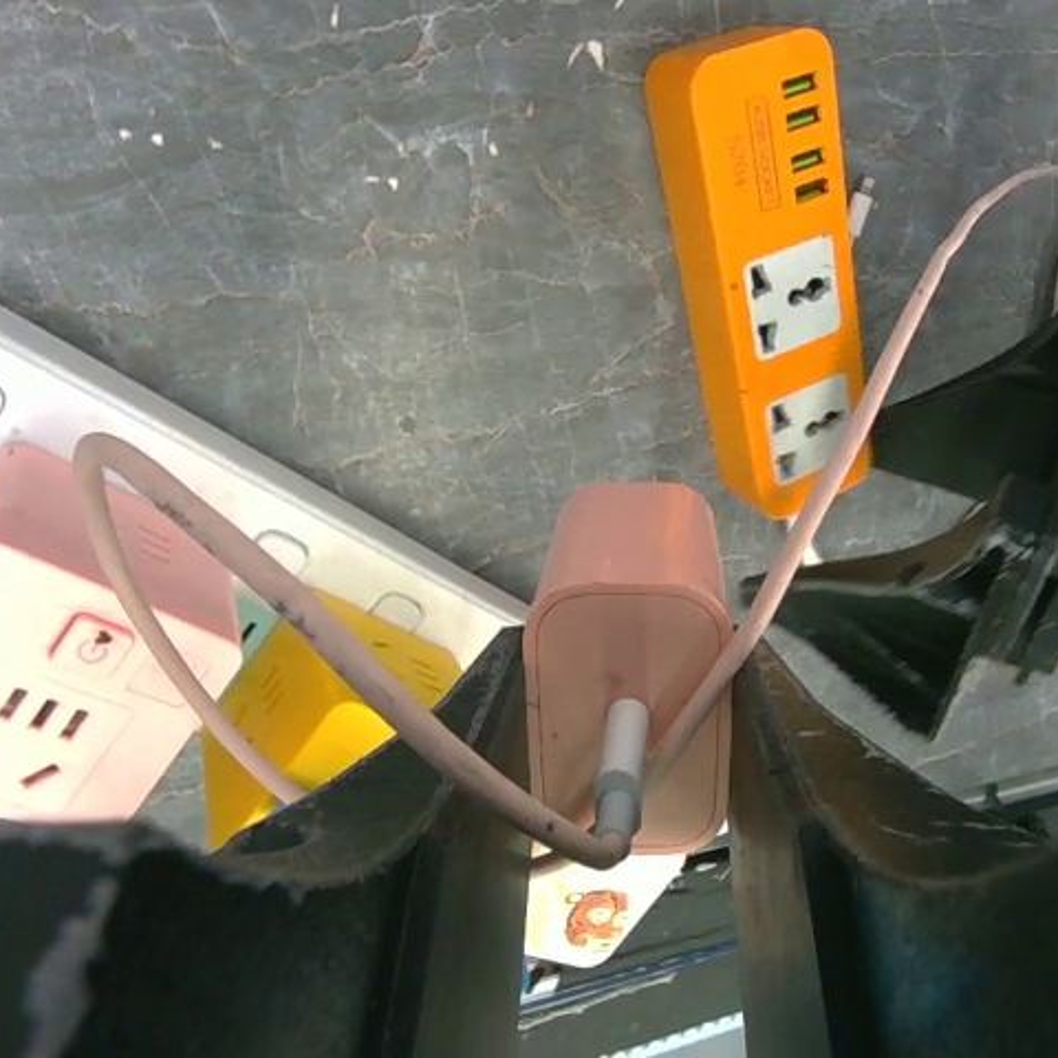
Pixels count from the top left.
If a cord tied at the lens exactly reached the plug at [631, 622], would it be too short for the power strip at [741, 89]?
(1) yes
(2) no
1
Where would you grab the power strip at [741, 89], its right or left side, to pull it out toward the nearest side edge of the image?
(1) right
(2) left
1
Treating the image as a 2D array with row 0 at the bottom, is the power strip at [741, 89] in a higher-numbered row than the plug at [631, 622]?
(1) no
(2) yes
2
With y measured downward from the top of the image, whose center has the higher y number, the power strip at [741, 89] or the plug at [631, 622]?
(1) the power strip
(2) the plug
2
